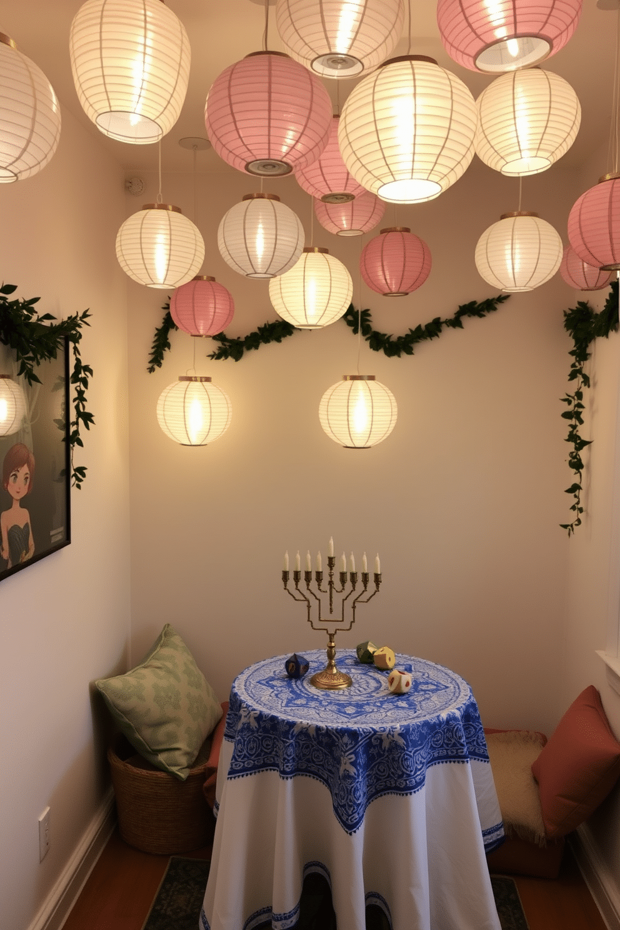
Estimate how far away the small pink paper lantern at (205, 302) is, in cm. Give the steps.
Endpoints: (169, 305), (234, 305)
Physical size ≈ 25.3 cm
Apparent size = 234 - 169 = 65 px
Focal length ≈ 750 px
Depth = focal length × physical size / apparent size = 750 × 25.3 / 65 = 291.9 cm
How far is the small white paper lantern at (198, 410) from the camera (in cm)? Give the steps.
Endpoints: (156, 411), (232, 411)
Physical size ≈ 31.4 cm
Apparent size = 232 - 156 = 76 px
Depth = focal length × physical size / apparent size = 750 × 31.4 / 76 = 309.9 cm
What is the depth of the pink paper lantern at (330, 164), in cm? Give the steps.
Endpoints: (333, 116), (360, 194)
Physical size ≈ 20.3 cm
Apparent size = √((360 - 333)² + (194 - 116)²) = 83 px
Depth = focal length × physical size / apparent size = 750 × 20.3 / 83 = 183.4 cm
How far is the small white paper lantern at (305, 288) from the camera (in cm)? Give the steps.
Endpoints: (282, 318), (342, 263)
Physical size ≈ 25.6 cm
Apparent size = √((342 - 282)² + (318 - 263)²) = 81 px
Depth = focal length × physical size / apparent size = 750 × 25.6 / 81 = 237.0 cm
